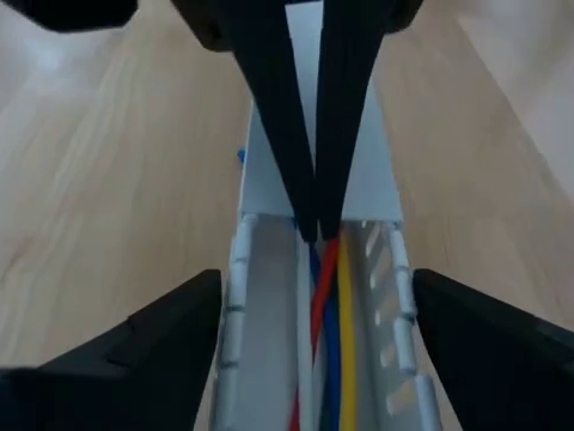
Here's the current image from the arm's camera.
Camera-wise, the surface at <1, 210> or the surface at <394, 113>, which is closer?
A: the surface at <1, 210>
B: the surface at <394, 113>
A
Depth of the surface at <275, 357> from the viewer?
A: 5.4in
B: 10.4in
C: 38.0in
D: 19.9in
A
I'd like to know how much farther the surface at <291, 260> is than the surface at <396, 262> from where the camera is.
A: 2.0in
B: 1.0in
A
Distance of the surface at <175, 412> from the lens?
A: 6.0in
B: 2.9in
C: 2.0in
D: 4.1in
B
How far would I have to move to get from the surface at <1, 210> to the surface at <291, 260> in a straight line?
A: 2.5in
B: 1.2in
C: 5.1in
C
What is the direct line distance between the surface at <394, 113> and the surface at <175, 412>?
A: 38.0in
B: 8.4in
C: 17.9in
B
